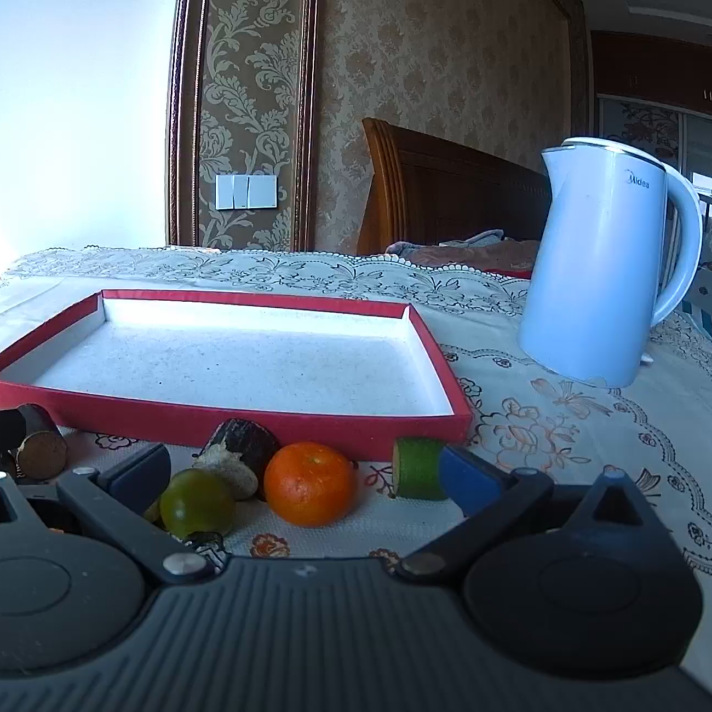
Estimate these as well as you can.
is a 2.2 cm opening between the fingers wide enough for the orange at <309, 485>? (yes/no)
no
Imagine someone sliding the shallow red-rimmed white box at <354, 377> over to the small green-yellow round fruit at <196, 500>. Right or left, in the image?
left
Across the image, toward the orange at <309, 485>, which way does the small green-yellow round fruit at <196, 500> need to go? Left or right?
right
